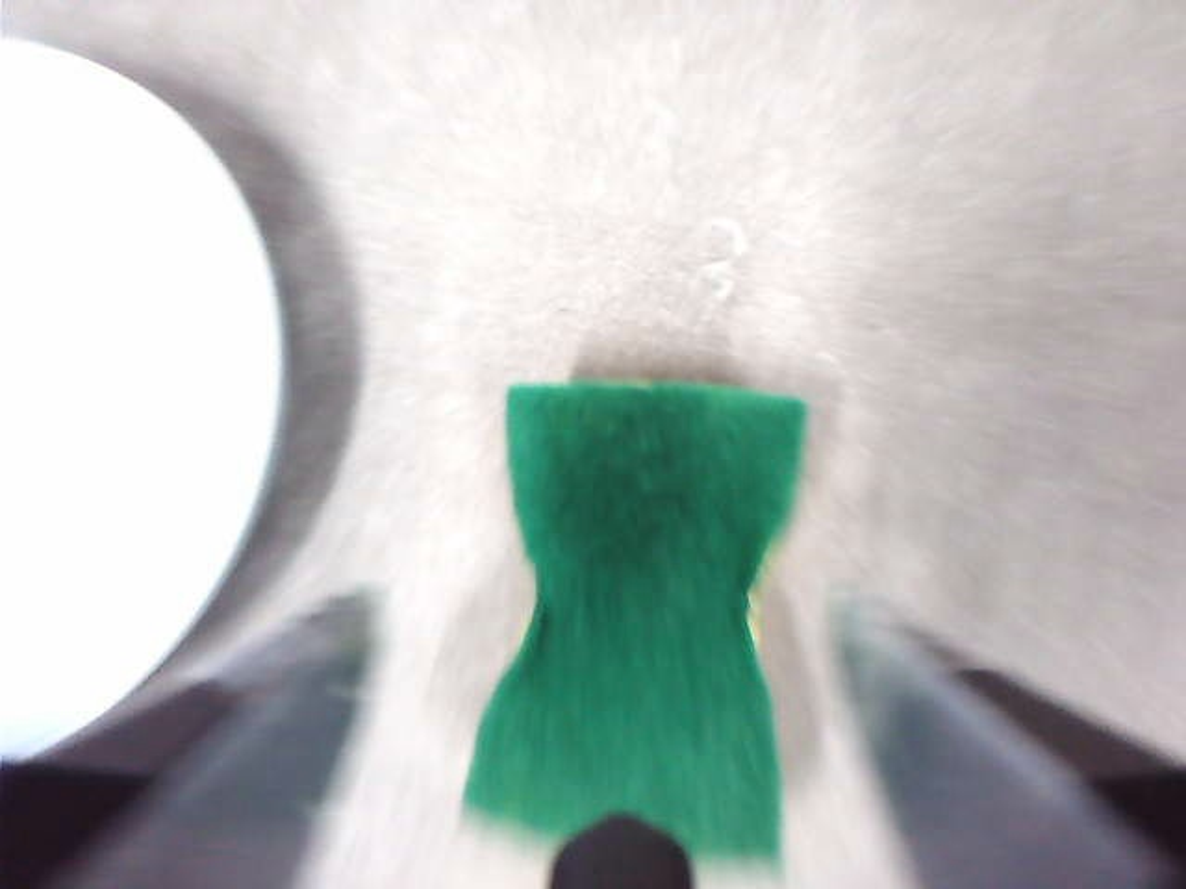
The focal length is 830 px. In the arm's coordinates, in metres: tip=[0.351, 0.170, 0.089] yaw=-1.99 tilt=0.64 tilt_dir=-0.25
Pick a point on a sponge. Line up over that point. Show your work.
Sponge: at (647, 621)
Where the gripper would land: (630, 618)
Offset right in the picture ≈ 0.004 m
Offset up in the picture ≈ -0.001 m
Picture right, in the arm's axes = (cos(yaw), sin(yaw)) = (cos(-1.99), sin(-1.99)) = (-0.407, -0.913)
Picture up, in the arm's axes = (-sin(yaw), cos(yaw)) = (0.913, -0.407)
Move = offset right × picture right + offset up × picture up = 0.004 × (-0.407, -0.913) + (-0.001) × (0.913, -0.407) = (-0.003, -0.003) m
Target = tip + move = (0.351, 0.170) + (-0.003, -0.003) = (0.348, 0.167) m
Distance to move = √((-0.003)² + (-0.003)²) = 0.004 m
Already lined up (within 0.02 m)? 0.004 < 0.02, so yes
